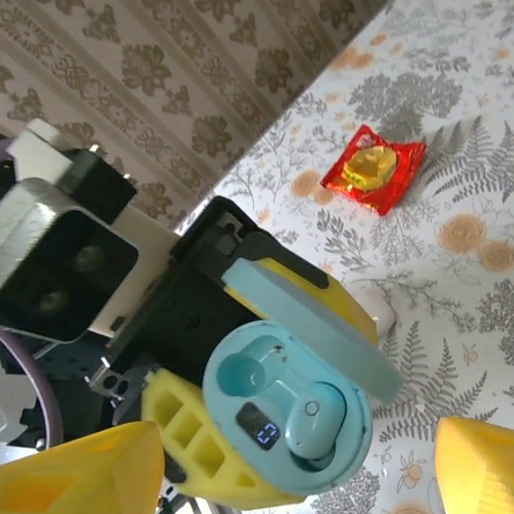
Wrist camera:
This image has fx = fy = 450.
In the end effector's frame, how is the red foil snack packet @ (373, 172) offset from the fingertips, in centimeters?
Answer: 9 cm right / 4 cm down / 42 cm forward
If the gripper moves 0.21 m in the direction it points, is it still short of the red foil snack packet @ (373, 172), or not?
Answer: Yes
